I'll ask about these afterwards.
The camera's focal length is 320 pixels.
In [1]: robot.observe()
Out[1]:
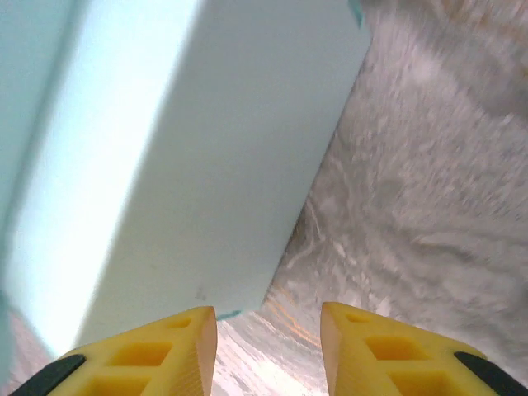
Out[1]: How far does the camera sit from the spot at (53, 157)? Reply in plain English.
The picture puts the spot at (53, 157) at a depth of 9.5 cm.
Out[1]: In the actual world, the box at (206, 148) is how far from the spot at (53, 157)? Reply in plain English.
The distance separating the box at (206, 148) and the spot at (53, 157) is roughly 4.6 cm.
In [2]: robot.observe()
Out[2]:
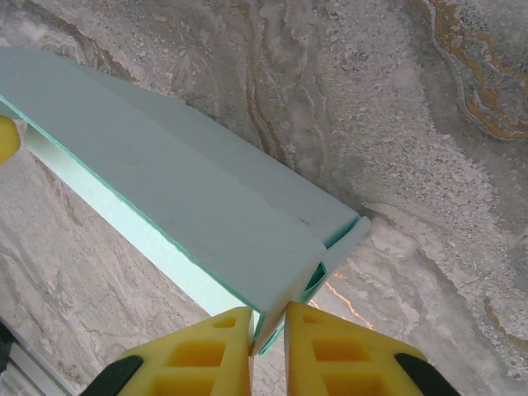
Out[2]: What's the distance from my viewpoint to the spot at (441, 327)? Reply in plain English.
The spot at (441, 327) is at a depth of 18.1 cm.
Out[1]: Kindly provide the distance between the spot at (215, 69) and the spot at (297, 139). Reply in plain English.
The spot at (297, 139) lies at a distance from the spot at (215, 69) of about 5.6 cm.
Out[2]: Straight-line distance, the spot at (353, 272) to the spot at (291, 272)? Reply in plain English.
The direct distance between the spot at (353, 272) and the spot at (291, 272) works out to 11.6 cm.
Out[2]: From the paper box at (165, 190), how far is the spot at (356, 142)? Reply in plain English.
The direct distance between the paper box at (165, 190) and the spot at (356, 142) works out to 12.3 cm.
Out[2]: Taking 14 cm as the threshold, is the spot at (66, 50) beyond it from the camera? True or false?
true
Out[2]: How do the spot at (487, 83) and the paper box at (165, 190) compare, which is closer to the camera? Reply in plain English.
Looking at the spot at (487, 83) and the paper box at (165, 190), the camera sits closer to the paper box at (165, 190).
